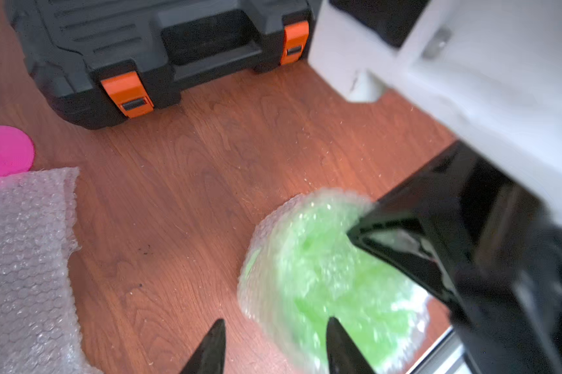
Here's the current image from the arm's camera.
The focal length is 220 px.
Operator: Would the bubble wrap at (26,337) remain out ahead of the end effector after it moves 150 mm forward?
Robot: nope
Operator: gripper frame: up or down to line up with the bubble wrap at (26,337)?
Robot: down
